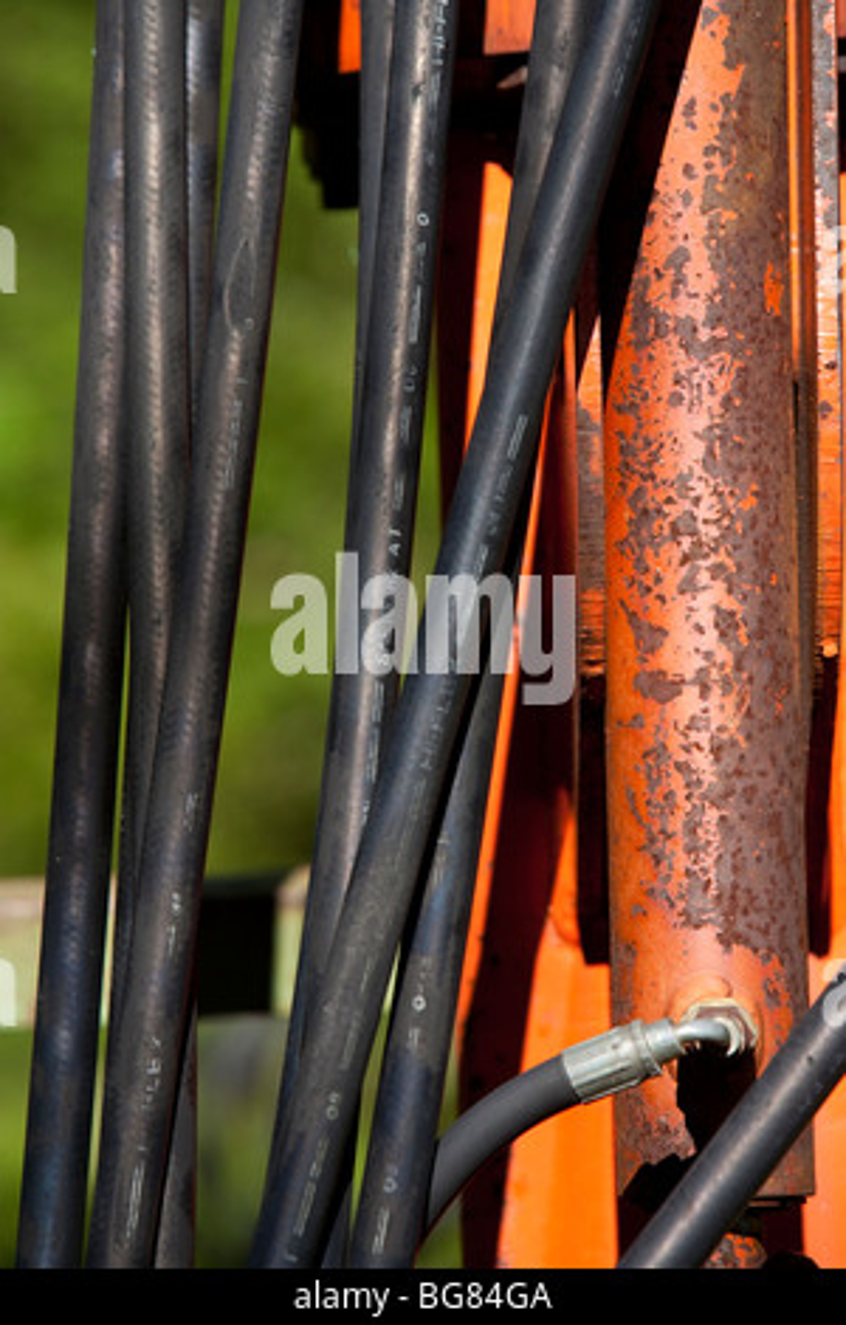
the grey hydraulic hose @ (559, 1095) width - 0.7 in
the hose end connector @ (621, 1058) distance from the black hydraulic hose @ (424, 1013) - 3.0 in
width across the black hydraulic hose @ (424, 1013) - 0.9 in
the hose end connector @ (621, 1058) est. width - 0.8 in
the hose end connector @ (621, 1058) camera range - 39.4 in
